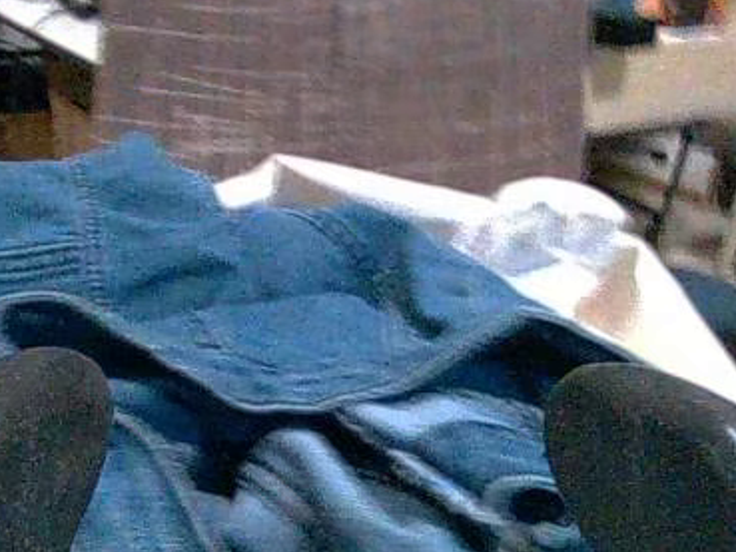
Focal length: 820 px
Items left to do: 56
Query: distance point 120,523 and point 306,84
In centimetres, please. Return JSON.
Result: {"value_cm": 45.7}
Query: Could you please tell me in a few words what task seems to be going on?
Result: Handling or sorting clothes
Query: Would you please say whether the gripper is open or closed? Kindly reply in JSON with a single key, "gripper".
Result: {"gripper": "open"}
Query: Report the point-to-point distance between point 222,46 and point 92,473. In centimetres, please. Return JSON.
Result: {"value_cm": 54.3}
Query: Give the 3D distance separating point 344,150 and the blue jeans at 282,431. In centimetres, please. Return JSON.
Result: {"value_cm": 38.6}
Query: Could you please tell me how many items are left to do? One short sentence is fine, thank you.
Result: There are 56 items left to do.
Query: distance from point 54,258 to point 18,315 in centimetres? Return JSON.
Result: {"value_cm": 9.3}
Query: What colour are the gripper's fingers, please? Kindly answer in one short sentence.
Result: The gripper's fingers are dark grey.
